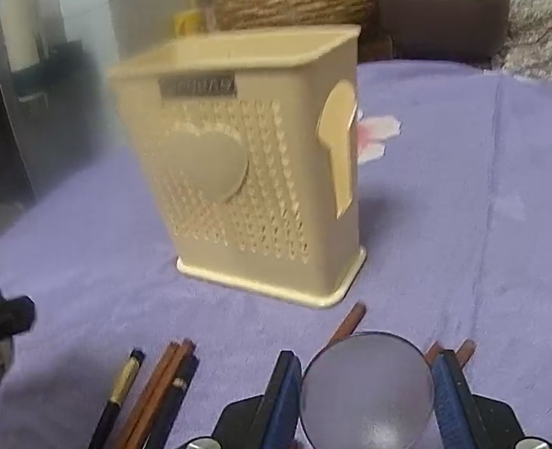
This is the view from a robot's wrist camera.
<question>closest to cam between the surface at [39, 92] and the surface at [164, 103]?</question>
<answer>The surface at [164, 103].</answer>
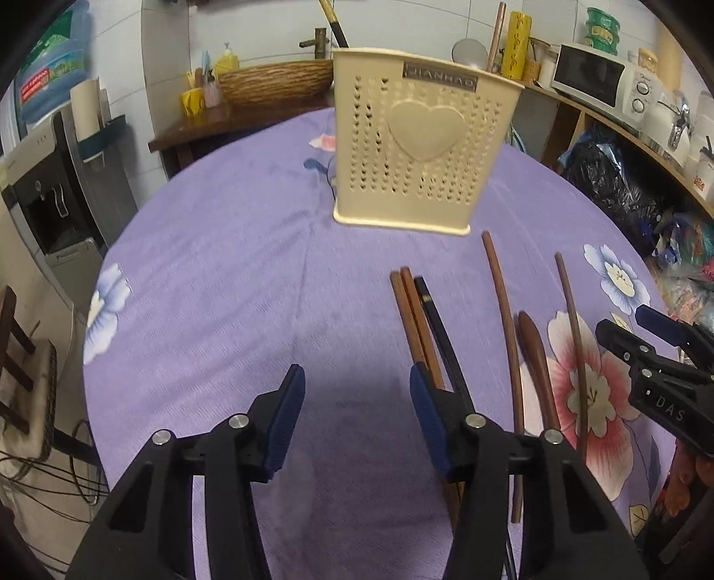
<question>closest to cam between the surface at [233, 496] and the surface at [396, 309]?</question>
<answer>The surface at [233, 496].</answer>
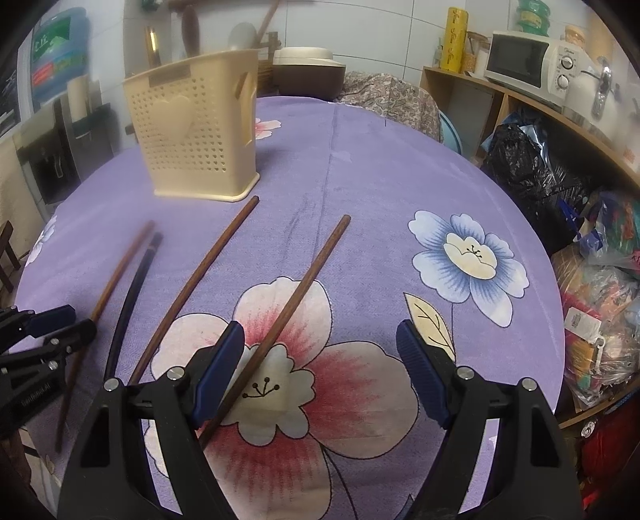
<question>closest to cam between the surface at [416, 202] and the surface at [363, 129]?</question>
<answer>The surface at [416, 202].</answer>
